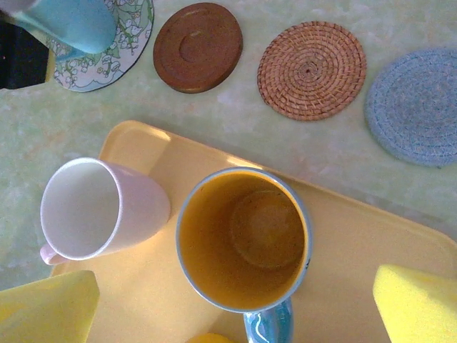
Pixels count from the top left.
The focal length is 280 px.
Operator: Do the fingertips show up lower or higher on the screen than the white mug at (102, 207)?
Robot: lower
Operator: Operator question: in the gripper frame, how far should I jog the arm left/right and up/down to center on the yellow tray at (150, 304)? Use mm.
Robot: 89 millimetres left; 183 millimetres down
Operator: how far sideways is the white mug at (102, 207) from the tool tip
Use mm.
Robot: 133 millimetres left
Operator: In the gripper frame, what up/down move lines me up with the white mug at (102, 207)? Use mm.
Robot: 79 millimetres down
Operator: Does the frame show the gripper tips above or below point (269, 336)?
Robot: above
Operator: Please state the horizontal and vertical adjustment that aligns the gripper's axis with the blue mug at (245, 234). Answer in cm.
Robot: 1.3 centimetres right; 9.7 centimetres down
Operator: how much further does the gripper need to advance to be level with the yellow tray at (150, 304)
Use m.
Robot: 0.143 metres
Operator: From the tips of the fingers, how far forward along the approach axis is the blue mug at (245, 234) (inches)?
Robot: 6.0 inches
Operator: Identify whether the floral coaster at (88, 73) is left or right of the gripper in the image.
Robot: left
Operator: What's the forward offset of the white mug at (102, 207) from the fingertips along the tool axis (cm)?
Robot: 17.2 centimetres
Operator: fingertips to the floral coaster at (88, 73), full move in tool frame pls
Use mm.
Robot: 195 millimetres left; 37 millimetres up; 327 millimetres forward
